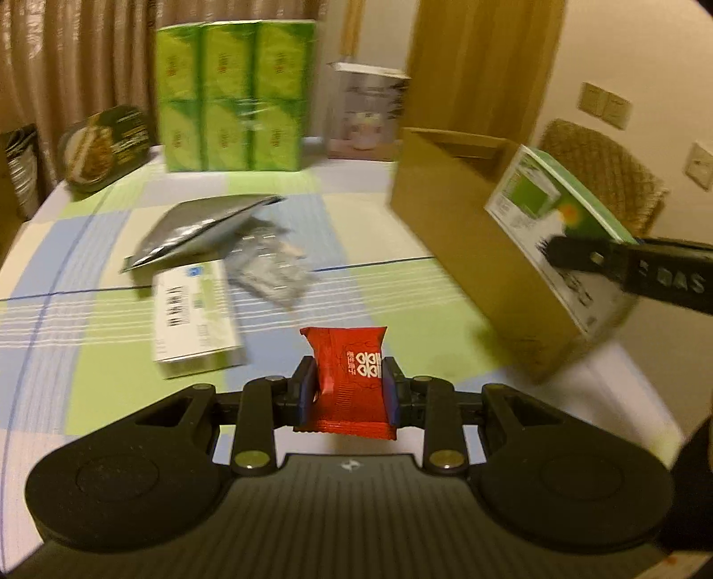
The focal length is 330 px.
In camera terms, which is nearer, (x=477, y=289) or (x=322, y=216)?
(x=477, y=289)

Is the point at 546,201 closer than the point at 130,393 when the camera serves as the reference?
Yes

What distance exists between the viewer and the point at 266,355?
0.896 feet

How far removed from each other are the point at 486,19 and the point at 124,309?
0.957m

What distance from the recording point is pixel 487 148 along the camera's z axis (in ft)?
1.567

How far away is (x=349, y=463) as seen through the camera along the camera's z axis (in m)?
0.061

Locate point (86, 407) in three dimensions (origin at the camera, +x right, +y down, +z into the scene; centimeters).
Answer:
(-21.5, 10.1, 19.5)

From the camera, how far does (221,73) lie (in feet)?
1.333

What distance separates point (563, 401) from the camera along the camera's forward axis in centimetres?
26.7

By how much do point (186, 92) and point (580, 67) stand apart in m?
1.012

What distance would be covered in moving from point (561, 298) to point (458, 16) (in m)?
0.785

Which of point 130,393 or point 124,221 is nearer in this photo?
point 130,393

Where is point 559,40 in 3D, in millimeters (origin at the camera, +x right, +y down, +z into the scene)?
(645, -754, 663)

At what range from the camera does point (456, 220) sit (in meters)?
0.352

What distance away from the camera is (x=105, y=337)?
0.250m

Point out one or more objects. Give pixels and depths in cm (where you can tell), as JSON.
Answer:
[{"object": "silver foil pouch", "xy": [196, 227], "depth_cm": 31.3}, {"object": "wicker chair", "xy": [611, 174], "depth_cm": 61.9}, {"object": "white appliance carton", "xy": [368, 118], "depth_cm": 57.0}, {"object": "oval green food tub", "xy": [105, 147], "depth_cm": 41.8}, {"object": "clear plastic pack", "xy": [272, 267]}, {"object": "white medicine box", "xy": [194, 312], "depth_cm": 26.4}]

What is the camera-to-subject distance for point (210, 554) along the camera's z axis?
34 millimetres

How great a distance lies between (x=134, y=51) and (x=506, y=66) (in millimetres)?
1350
